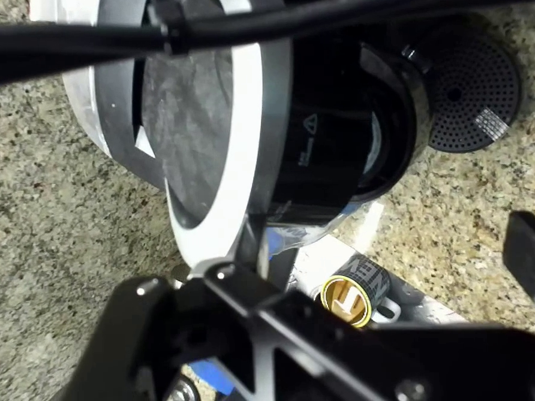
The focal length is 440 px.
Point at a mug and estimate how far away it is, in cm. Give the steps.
Location: (354, 291)
Opposite edges: (333, 274), (398, 317)
Size in the image = sqrt((398 - 333)^2 + (317 - 274)^2) = 78 px
Actual size: about 13.5 cm
Depth = focal length * actual size / size in the image = 440 * 13.5 / 78 = 76.2 cm
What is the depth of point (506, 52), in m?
0.41
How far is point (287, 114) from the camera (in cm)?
18.2
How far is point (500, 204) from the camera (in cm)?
48.0
